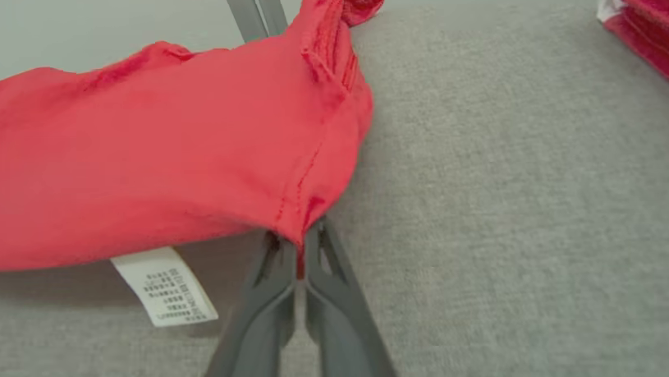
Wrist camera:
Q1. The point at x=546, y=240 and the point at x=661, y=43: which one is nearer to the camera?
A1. the point at x=546, y=240

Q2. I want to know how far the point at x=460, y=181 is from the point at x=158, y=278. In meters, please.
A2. 0.120 m

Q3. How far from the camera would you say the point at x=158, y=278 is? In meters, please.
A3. 0.129 m

